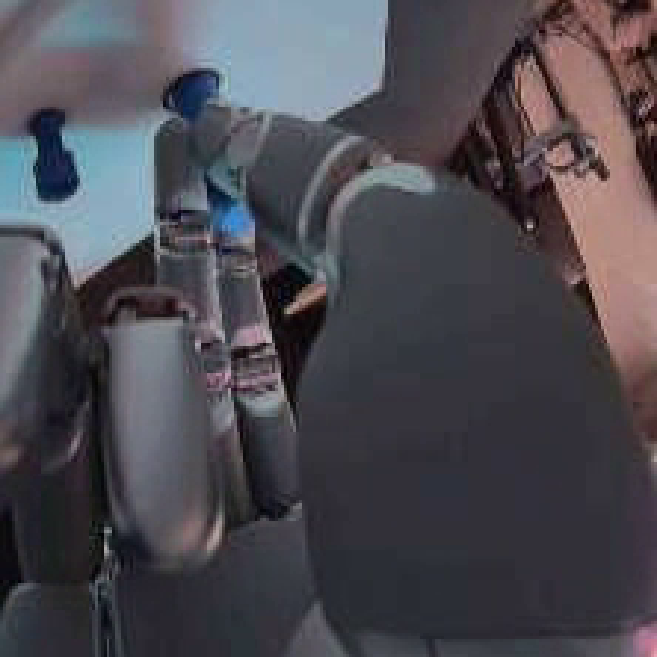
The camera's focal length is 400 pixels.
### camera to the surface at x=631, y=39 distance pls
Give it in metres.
The depth is 1.72 m.

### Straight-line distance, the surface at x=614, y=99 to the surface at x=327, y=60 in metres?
Straight line: 3.07 m.

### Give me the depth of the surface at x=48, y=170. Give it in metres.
The depth is 0.09 m.

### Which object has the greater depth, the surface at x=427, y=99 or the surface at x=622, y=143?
That would be the surface at x=622, y=143.

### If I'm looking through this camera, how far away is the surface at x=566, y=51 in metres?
That's 2.22 m.

